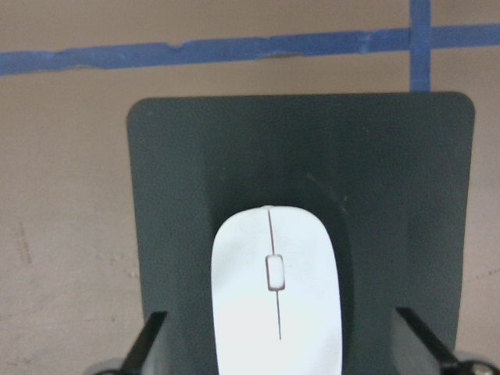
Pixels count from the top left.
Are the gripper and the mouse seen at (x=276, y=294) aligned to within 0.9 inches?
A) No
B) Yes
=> B)
